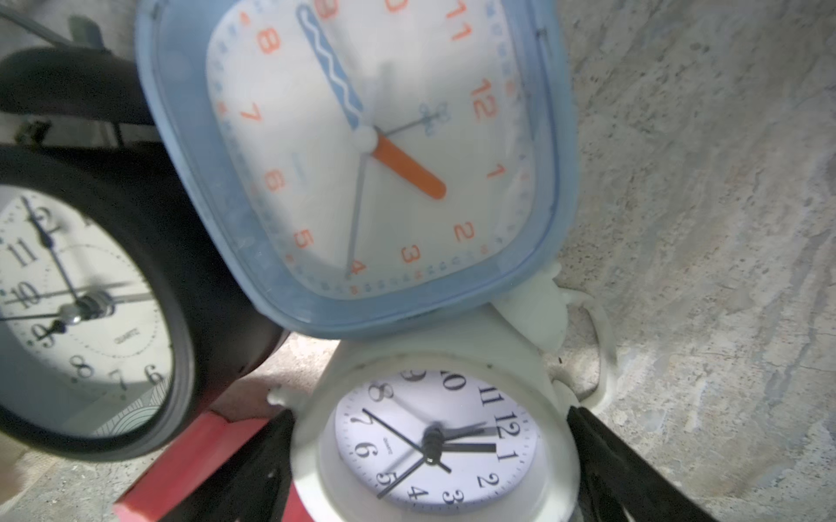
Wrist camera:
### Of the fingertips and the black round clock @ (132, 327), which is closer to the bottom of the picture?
the fingertips

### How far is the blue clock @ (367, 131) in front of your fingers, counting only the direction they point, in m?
0.022 m

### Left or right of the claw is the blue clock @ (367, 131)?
left

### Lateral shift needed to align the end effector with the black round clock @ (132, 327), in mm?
left 83 mm

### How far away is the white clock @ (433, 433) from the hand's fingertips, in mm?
9 mm

